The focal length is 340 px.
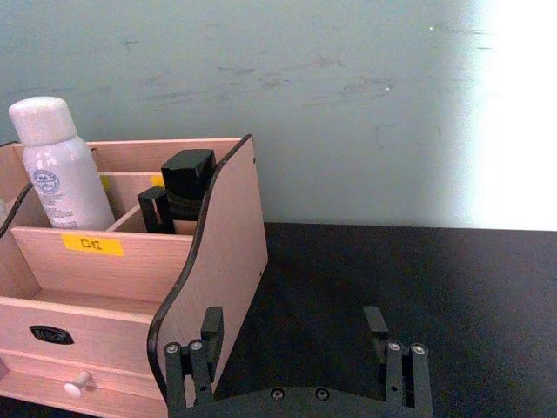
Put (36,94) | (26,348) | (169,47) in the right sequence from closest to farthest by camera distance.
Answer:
1. (26,348)
2. (169,47)
3. (36,94)

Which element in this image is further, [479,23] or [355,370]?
[479,23]

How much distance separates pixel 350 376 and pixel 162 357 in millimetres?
135

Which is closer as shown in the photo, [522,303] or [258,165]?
[522,303]

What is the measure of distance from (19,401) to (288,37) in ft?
1.256

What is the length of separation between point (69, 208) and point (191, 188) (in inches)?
3.90

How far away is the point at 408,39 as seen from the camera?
322 millimetres

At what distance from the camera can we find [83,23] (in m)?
0.380

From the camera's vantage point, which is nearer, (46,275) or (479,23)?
(46,275)

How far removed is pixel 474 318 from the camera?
273 mm

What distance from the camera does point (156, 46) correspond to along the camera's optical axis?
1.231 ft

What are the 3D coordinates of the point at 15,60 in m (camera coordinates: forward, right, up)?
(0.420, -0.323, 0.184)

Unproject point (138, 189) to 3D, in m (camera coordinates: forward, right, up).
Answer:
(0.287, -0.115, 0.017)

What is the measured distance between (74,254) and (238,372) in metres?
0.151

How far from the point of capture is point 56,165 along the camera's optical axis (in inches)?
9.36

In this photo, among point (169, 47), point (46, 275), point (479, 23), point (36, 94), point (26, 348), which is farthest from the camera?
point (36, 94)

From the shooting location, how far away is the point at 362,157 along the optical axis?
1.264 ft

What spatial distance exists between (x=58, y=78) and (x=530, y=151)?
1.778ft

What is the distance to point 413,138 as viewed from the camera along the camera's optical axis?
0.363 m

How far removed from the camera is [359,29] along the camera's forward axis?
0.327m

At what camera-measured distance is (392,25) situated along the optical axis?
0.320 meters

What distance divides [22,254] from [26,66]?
283 mm

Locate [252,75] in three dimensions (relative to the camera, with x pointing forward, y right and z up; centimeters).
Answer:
(36.8, -2.5, 14.4)
